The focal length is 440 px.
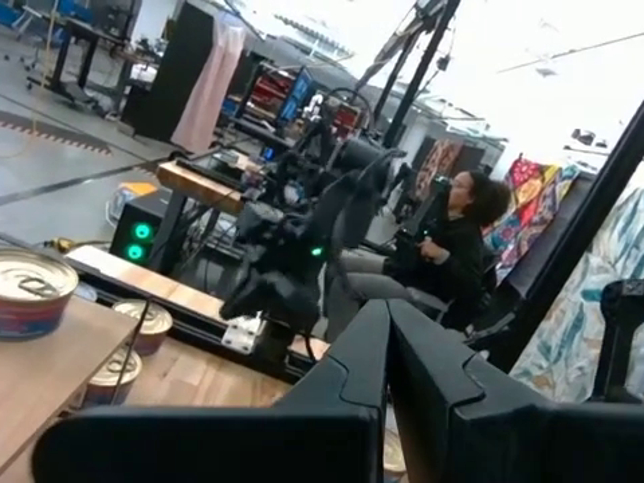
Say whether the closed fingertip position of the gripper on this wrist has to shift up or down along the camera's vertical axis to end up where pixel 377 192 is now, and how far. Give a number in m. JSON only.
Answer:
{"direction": "up", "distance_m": 0.078}

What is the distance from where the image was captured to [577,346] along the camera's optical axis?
2.665 m

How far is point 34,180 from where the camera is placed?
2.985 metres

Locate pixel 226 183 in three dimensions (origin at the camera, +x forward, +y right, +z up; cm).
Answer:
(181.8, -39.1, 23.9)

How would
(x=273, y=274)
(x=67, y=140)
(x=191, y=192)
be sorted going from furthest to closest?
(x=67, y=140) → (x=191, y=192) → (x=273, y=274)

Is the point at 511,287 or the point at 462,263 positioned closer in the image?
the point at 462,263

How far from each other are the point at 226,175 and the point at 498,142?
141.11 inches

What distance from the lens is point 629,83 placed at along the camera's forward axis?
3654 mm

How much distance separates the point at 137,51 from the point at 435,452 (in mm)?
5603

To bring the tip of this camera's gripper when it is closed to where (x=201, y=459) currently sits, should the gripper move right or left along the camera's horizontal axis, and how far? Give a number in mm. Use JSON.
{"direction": "left", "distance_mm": 27}

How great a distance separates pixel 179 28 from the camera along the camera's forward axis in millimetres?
4538

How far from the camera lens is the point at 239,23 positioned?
4.537 m

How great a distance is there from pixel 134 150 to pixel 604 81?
4.619 meters

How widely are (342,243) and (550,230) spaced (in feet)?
11.095

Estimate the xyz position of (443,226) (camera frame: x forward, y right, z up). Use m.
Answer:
(2.084, 0.593, 0.075)

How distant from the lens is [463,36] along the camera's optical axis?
4487 millimetres

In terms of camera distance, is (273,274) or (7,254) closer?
(7,254)

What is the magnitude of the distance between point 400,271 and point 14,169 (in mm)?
2644

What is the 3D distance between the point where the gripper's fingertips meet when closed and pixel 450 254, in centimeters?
203.9

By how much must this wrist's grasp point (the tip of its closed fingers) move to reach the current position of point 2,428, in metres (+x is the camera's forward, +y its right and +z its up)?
(0.192, -0.230, -0.105)

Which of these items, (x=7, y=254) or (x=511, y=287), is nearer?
(x=7, y=254)

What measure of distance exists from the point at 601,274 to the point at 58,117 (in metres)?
4.945

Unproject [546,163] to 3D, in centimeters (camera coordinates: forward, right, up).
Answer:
(397.5, 212.9, 74.4)

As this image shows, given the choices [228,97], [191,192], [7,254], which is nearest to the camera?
[7,254]

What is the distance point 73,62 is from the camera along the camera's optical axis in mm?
4844

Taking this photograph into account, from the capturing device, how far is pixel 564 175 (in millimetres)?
3502

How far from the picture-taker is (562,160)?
12.312 feet
